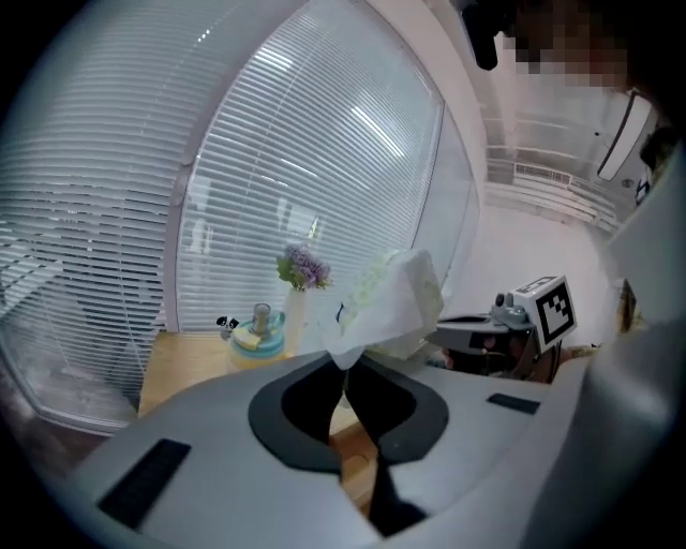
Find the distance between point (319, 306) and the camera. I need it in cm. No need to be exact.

around 65 cm

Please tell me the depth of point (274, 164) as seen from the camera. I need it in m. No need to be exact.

around 0.39 m

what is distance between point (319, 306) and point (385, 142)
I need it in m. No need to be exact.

around 0.76 m

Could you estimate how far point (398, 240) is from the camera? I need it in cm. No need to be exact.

around 84 cm

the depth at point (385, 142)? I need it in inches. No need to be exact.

around 23 in

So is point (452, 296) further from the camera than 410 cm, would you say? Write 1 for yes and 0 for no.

0

